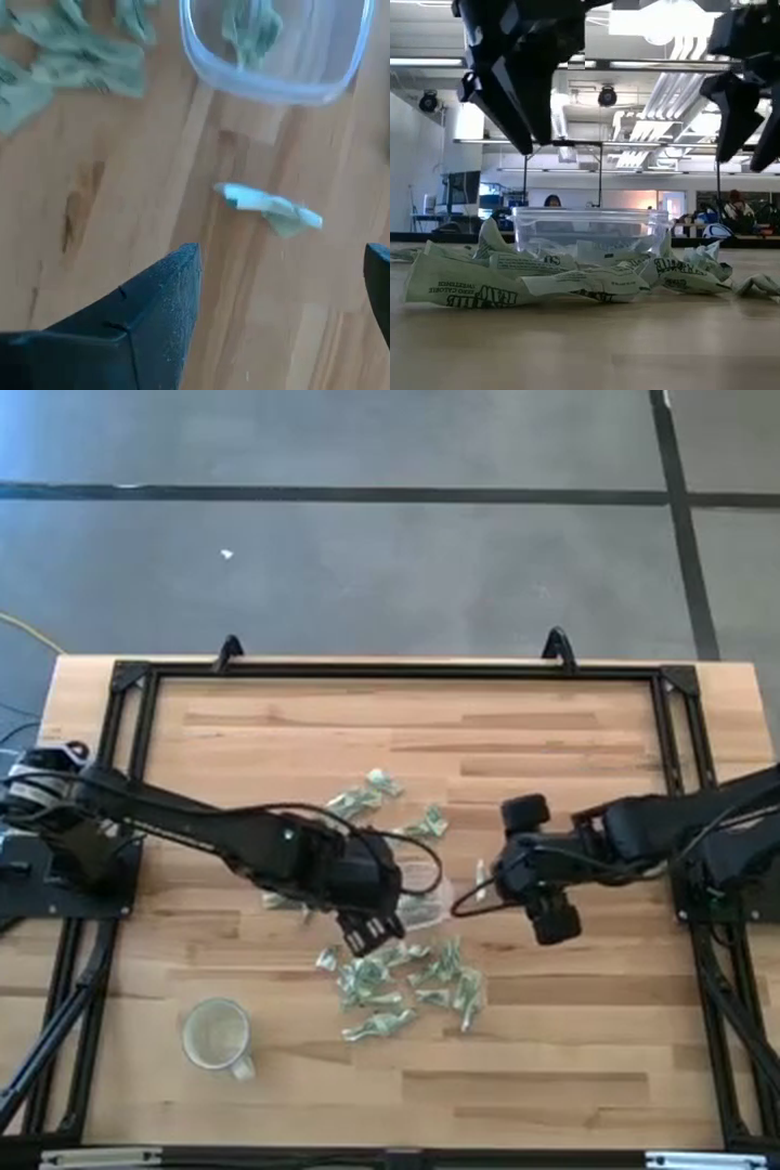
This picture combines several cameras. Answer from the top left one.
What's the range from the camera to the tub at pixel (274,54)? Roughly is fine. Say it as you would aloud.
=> twenty-one centimetres
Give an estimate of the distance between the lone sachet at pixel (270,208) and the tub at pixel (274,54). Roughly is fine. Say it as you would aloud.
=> ten centimetres
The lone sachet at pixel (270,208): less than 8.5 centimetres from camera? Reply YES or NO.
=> NO
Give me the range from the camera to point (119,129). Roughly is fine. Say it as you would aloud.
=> twenty centimetres
